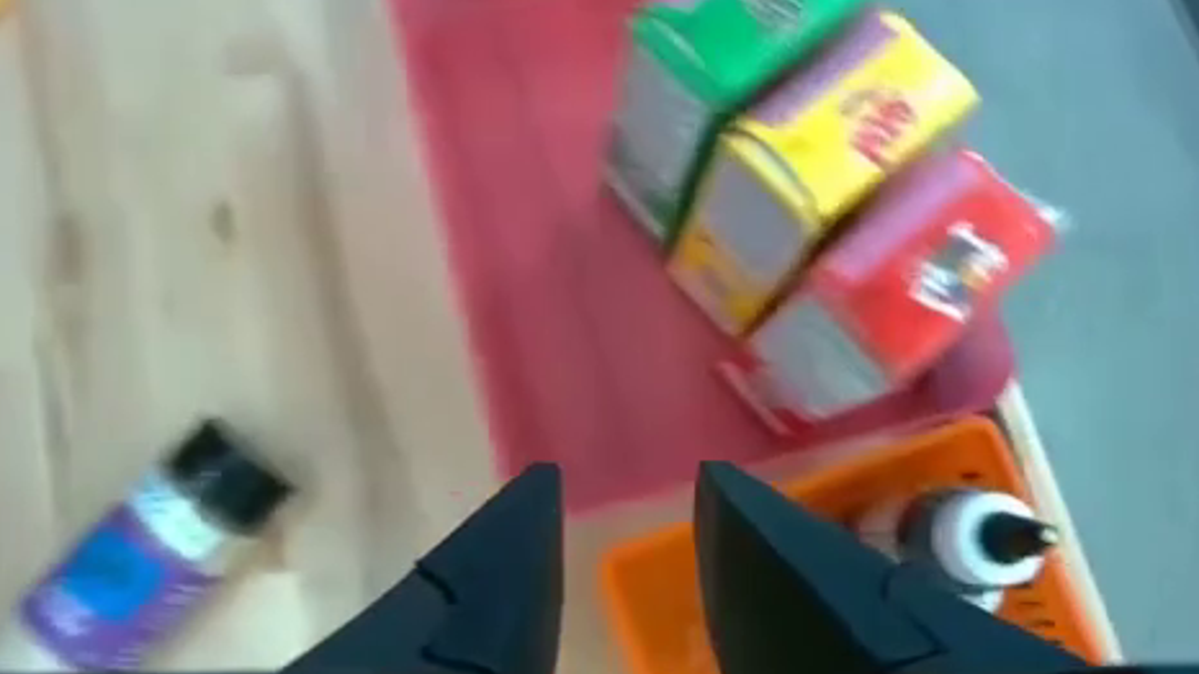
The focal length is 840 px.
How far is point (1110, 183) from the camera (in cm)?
103.2
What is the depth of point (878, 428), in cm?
30.2
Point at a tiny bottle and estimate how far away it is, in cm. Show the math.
Position in the image: (111, 603)
Endpoints: (94, 528), (185, 618)
Span in the image = √((185 − 94)² + (618 − 528)²) = 128 px
Physical span ≈ 4.6 cm
Distance = focal length × physical span ÷ span in the image = 840 × 4.6 ÷ 128 = 30.2 cm
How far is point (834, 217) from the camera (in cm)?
24.8
